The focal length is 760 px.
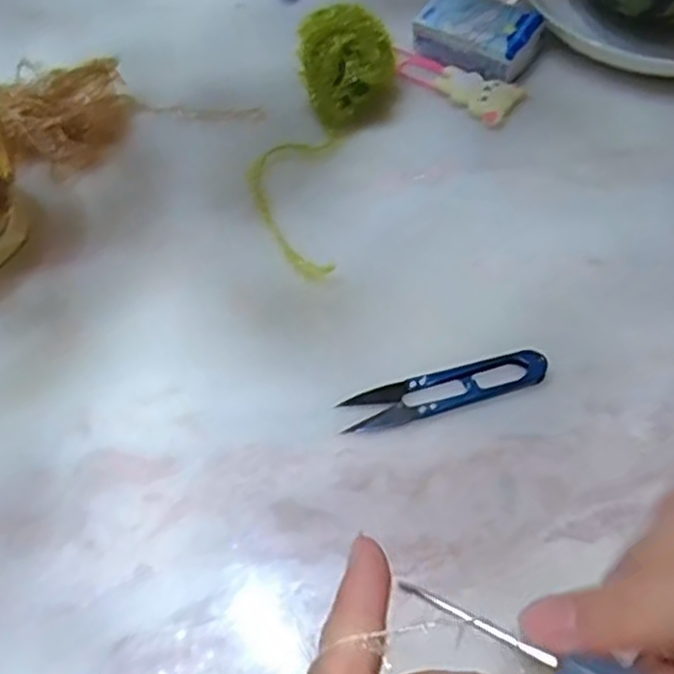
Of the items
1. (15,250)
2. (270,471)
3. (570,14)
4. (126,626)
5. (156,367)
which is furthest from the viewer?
(570,14)

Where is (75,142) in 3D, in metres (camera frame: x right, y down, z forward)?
(-0.161, -0.120, 0.466)

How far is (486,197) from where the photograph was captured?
44.8 cm

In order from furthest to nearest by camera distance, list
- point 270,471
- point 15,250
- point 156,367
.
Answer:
1. point 15,250
2. point 156,367
3. point 270,471

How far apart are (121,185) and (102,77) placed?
7.7 centimetres

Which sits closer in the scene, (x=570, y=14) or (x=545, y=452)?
(x=545, y=452)

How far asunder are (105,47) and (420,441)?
0.376 m

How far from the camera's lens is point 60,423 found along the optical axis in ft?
1.229

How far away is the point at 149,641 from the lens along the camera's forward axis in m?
0.316

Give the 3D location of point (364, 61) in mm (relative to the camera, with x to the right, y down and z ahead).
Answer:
(17, -165, 458)

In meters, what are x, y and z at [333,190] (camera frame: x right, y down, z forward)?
(-0.002, -0.087, 0.451)

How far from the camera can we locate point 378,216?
1.438 ft

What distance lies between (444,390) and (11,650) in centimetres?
22.5

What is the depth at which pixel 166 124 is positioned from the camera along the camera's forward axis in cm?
48.1

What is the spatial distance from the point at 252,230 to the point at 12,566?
8.49 inches

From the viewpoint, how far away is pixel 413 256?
16.60 inches

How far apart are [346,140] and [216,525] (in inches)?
10.00

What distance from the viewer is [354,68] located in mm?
458

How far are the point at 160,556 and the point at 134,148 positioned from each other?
0.853 feet

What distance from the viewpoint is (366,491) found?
1.148 ft

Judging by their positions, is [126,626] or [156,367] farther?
[156,367]

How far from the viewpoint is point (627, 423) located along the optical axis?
1.190 feet

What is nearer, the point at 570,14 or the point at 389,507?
the point at 389,507
